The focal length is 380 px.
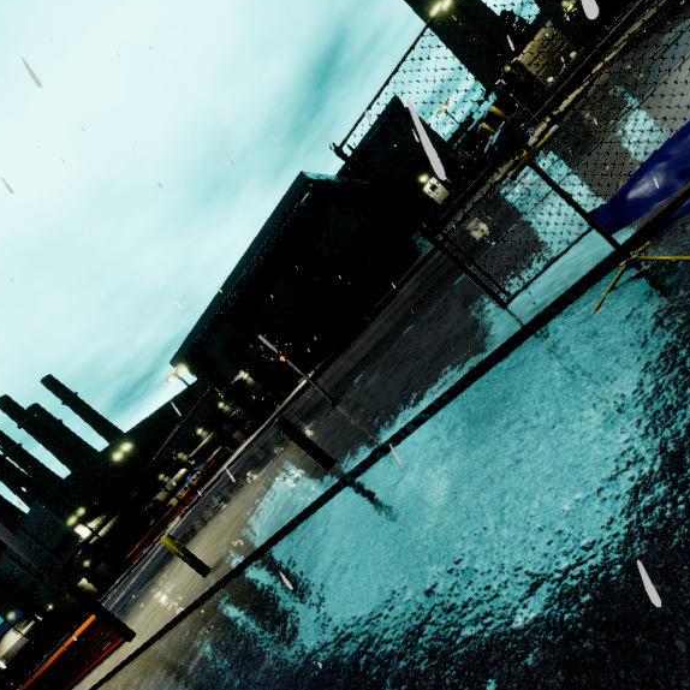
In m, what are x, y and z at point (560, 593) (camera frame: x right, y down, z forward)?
(1.06, 1.22, 1.92)

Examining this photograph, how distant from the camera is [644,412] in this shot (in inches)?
88.6

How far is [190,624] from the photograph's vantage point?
7139 millimetres

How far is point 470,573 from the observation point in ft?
8.17

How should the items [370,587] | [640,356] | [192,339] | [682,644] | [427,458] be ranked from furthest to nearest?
1. [192,339]
2. [427,458]
3. [370,587]
4. [640,356]
5. [682,644]

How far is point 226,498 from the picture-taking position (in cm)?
1884

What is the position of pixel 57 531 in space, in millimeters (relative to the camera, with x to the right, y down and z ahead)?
(-38887, 25198, 53523)

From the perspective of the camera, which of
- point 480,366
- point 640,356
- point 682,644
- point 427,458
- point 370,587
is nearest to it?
point 682,644

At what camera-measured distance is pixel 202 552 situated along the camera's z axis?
36.1 ft

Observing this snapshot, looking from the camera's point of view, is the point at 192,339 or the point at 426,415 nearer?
the point at 426,415

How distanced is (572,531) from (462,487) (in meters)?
1.18

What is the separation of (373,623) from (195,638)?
4.94 m

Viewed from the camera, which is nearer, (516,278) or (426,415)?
(426,415)

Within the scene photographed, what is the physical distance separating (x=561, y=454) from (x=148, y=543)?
59956mm

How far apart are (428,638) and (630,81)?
15.6 m

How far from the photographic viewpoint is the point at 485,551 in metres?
2.52

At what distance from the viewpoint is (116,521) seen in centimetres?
5597

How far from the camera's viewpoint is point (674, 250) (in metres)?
3.14

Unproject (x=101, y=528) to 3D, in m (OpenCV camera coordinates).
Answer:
(-32.69, 24.58, 53.12)

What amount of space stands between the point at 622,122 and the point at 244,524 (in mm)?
11436

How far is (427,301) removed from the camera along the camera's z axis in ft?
41.2

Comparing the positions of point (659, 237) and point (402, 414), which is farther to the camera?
point (402, 414)

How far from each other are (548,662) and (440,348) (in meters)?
4.73
